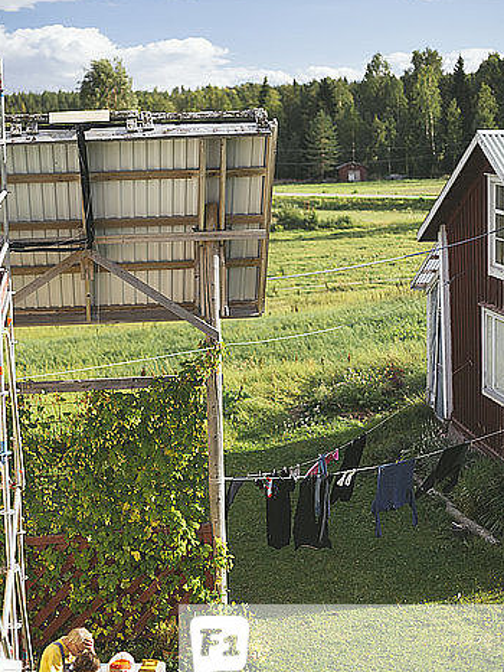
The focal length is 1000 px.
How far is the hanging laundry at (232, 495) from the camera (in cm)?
1048.4
